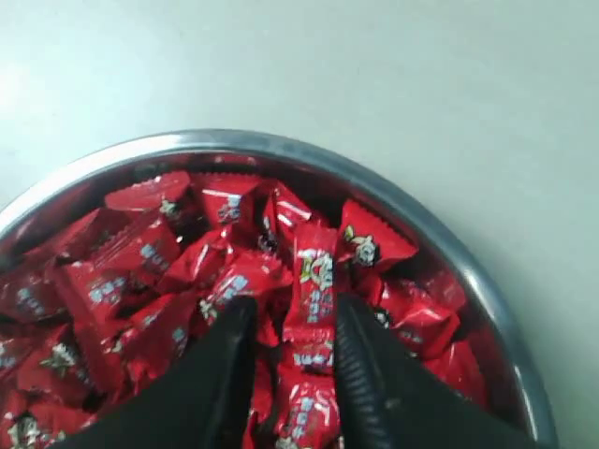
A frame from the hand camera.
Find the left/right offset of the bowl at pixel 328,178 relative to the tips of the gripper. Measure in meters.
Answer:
0.012 meters right
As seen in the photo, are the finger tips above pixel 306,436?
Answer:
yes
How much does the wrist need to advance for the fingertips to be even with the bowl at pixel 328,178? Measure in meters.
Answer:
0.054 meters
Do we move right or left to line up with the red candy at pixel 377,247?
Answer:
right
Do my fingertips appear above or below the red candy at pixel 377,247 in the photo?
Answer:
below
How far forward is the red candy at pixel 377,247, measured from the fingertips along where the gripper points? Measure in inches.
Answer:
1.9 inches
